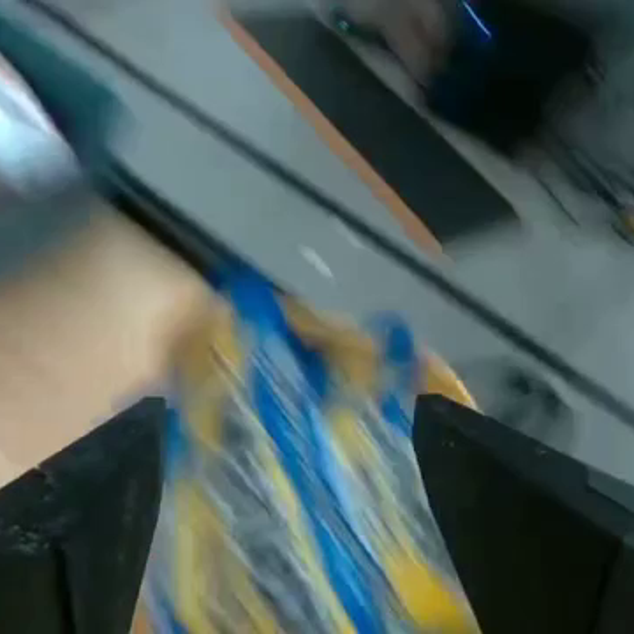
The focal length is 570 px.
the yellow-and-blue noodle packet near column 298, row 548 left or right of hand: Right.
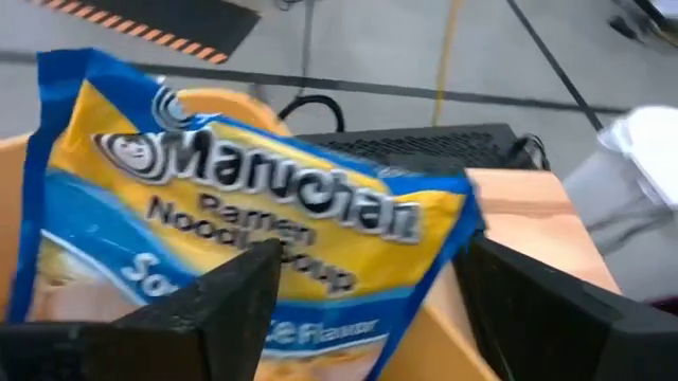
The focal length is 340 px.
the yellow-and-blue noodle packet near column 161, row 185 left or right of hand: Left.
